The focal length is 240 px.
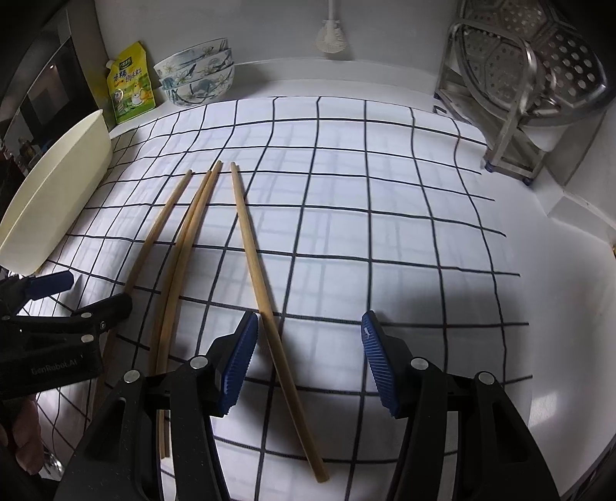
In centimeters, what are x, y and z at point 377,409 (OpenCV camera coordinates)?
(3.5, 7.5, 10.1)

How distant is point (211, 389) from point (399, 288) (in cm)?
11.3

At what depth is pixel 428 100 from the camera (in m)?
0.288

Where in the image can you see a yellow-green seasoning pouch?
(128, 89)

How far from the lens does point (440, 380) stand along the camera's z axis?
0.063 meters

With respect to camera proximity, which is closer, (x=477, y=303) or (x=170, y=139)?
(x=477, y=303)

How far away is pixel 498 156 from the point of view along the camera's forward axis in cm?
17.6

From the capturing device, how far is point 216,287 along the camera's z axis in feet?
0.458

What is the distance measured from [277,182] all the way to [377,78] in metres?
0.307

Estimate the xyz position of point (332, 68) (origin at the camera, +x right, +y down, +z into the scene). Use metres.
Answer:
(0.038, -0.326, 0.296)

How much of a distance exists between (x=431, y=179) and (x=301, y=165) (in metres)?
0.115

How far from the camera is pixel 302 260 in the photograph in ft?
0.480

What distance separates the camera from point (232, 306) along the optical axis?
0.133 m

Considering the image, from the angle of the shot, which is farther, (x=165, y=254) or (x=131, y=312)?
(x=165, y=254)

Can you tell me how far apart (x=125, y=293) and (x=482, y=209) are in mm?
287

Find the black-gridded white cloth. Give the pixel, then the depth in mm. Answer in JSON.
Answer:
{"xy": [346, 200], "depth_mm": 168}

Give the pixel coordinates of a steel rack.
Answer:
(528, 84)

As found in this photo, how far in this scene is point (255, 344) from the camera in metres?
0.112

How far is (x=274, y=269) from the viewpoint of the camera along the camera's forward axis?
14.4cm
